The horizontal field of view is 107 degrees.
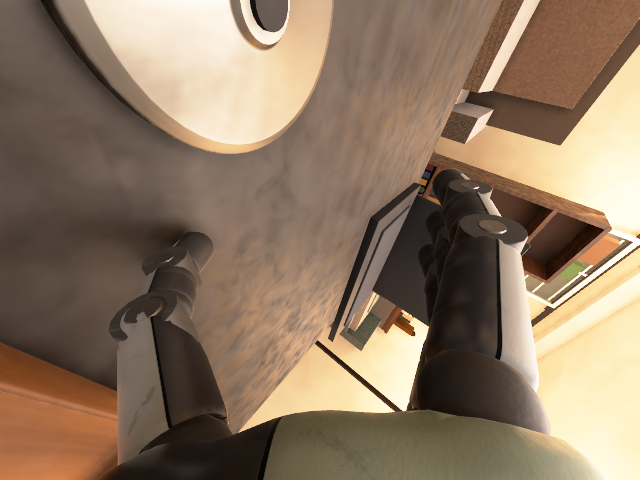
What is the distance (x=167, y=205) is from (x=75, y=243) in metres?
0.037

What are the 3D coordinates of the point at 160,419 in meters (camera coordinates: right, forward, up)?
(-0.036, 0.054, -0.041)

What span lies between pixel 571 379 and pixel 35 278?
376.8 centimetres

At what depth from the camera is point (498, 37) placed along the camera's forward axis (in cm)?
106.6

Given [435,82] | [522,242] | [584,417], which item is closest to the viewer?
[522,242]

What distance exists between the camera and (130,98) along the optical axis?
80 mm

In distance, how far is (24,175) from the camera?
0.078m

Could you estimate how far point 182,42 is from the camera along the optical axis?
0.079 metres

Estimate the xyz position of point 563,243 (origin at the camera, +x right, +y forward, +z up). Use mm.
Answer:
(2154, 2117, -31)

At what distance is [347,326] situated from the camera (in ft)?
9.314

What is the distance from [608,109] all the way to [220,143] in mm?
3157

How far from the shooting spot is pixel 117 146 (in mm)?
93

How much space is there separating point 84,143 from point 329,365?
120.52 inches

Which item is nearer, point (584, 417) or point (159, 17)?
point (159, 17)

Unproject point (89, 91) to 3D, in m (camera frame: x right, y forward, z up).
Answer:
(-0.077, 0.080, 0.050)

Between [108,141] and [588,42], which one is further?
[588,42]

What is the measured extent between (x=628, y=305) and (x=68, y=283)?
3804mm

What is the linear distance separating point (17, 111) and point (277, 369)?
17.83 inches

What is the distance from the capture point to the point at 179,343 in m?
0.073

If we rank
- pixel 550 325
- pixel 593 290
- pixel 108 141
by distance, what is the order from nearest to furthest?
pixel 108 141 → pixel 593 290 → pixel 550 325

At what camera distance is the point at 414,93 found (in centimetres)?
30.5

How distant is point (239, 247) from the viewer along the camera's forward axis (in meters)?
0.181

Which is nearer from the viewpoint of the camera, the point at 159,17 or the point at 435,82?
the point at 159,17
